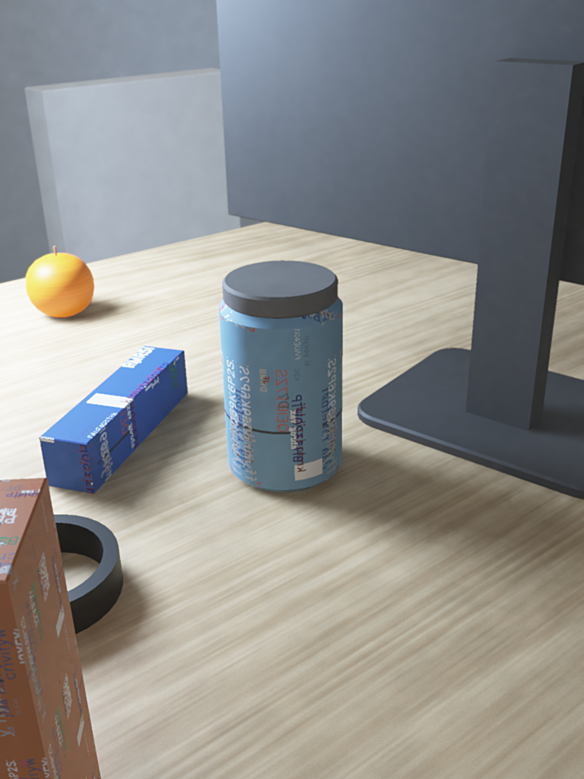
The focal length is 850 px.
Q: what's the real distance pixel x=349, y=112 to the jar at x=282, y=373
(A) 54.1 cm
(B) 25.6 cm
A: B
Q: How far do you reckon the box at x=113, y=419 is from pixel x=464, y=240?
(A) 20.7 cm
(B) 30.6 cm
A: B
Q: Can you tell how far the jar at x=282, y=373 is from the camera?
(A) 130.9 cm
(B) 56.3 cm
(C) 36.9 cm
(D) 85.9 cm
A: B
Q: What is the distance between pixel x=194, y=225 and pixel x=552, y=195, measured point to point?
(A) 115.8 cm
(B) 207.6 cm
A: B
Q: Report the point-to-point distance between pixel x=416, y=92 and pixel x=235, y=536.
(A) 55.3 cm
(B) 84.6 cm
(C) 36.1 cm
A: C
